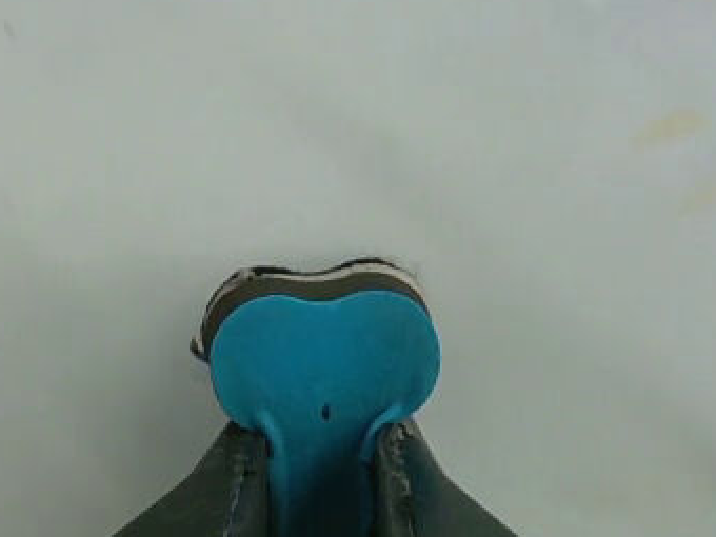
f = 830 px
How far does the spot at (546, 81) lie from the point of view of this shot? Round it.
It's 18 centimeters away.
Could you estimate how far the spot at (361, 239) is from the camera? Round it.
Maybe 19 centimeters.
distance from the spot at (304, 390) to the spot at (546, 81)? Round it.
Best guess: 10 centimeters.
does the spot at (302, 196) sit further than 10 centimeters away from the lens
Yes.
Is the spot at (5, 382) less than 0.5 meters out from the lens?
Yes.
